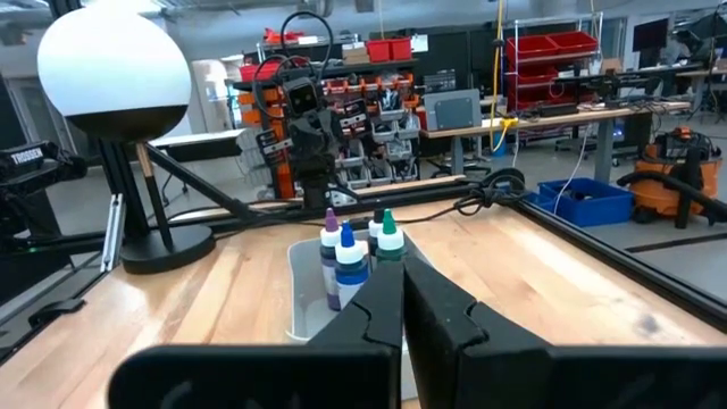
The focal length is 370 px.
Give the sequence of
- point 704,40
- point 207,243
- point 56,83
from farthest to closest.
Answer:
point 704,40 → point 207,243 → point 56,83

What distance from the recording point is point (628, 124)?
3.308 metres

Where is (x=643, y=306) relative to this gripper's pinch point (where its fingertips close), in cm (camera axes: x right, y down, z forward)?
(27.5, 8.3, 26.5)

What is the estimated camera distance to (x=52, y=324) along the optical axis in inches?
18.81

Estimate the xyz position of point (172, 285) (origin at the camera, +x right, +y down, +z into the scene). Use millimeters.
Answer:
(-286, 117, 546)

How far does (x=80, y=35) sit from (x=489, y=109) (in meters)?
2.647

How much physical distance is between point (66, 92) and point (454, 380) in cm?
63.4

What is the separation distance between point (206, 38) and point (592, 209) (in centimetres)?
441.2

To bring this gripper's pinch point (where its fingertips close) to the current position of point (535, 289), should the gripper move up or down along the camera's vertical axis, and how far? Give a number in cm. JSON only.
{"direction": "down", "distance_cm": 7.8}

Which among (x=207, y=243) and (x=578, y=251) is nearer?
(x=578, y=251)

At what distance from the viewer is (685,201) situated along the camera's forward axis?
7.180 feet

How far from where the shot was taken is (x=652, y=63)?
132.92 inches

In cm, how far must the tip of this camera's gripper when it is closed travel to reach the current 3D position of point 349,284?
27.3

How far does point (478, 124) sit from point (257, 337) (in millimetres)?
2123

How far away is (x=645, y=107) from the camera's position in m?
2.429

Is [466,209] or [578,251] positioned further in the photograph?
[466,209]

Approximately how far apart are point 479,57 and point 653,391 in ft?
13.150

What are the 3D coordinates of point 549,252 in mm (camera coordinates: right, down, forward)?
(255, 64, 510)

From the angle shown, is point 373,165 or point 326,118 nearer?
point 326,118

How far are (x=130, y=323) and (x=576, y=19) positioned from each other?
515.1 cm

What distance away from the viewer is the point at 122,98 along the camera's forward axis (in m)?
0.511

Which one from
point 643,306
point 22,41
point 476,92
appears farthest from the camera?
point 22,41

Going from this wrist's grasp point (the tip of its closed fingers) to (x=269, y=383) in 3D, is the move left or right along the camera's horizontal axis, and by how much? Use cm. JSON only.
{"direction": "left", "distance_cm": 2.0}

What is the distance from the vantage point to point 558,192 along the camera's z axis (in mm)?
2533

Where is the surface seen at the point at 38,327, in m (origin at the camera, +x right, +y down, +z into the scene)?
(-0.424, 0.157, 0.476)

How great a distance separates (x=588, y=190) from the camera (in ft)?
8.239

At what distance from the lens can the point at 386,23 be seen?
424.3 cm
